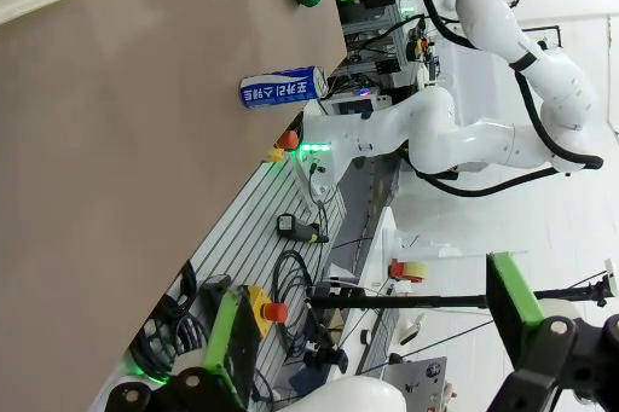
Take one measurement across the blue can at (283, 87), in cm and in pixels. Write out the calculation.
Real size ≈ 4.9 cm
Endpoints: (281, 71), (285, 103)
Apparent size = √((285 − 281)² + (103 − 71)²) = 32 px
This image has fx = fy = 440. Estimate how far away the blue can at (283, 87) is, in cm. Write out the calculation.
Depth = focal length × real size ÷ apparent size = 440 × 4.9 ÷ 32 = 67.4 cm
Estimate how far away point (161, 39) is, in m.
0.538
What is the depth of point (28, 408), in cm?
27.7
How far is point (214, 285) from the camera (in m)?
0.767
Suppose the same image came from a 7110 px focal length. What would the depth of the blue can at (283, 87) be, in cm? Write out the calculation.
Depth = focal length × real size ÷ apparent size = 7110 × 4.9 ÷ 32 = 1088.7 cm
